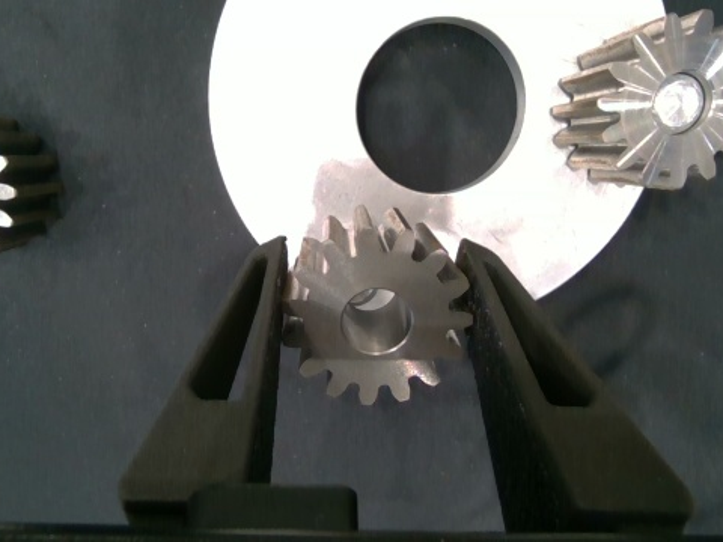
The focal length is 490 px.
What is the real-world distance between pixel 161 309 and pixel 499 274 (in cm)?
11.1

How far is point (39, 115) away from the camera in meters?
0.143

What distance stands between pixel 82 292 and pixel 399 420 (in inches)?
4.67

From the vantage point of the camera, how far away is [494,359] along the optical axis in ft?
0.309

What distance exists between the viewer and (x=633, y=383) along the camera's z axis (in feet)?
0.599

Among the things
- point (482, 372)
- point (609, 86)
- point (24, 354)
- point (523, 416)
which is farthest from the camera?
point (24, 354)

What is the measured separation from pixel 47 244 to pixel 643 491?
0.168 meters

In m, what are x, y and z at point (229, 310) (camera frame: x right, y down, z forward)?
(-0.025, 0.008, 0.092)

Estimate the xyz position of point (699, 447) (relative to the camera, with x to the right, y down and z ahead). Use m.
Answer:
(0.127, 0.067, 0.191)

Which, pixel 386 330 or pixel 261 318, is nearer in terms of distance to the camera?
pixel 261 318

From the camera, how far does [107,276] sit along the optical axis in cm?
15.6

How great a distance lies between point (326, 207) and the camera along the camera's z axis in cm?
15.0

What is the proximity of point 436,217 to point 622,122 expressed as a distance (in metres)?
0.054

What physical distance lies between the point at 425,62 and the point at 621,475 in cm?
12.1

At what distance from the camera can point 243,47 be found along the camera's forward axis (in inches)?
5.41

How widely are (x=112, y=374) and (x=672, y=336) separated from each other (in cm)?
19.7

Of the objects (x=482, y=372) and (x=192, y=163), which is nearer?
(x=482, y=372)

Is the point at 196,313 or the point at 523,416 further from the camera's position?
the point at 196,313

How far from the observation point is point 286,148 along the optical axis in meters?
0.145

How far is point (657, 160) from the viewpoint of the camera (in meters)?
0.128

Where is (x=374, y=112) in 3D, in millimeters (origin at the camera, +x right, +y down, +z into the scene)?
(4, -48, 149)

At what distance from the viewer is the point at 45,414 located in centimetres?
16.6

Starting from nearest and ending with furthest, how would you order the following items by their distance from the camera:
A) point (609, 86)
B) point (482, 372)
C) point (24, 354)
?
point (482, 372) → point (609, 86) → point (24, 354)
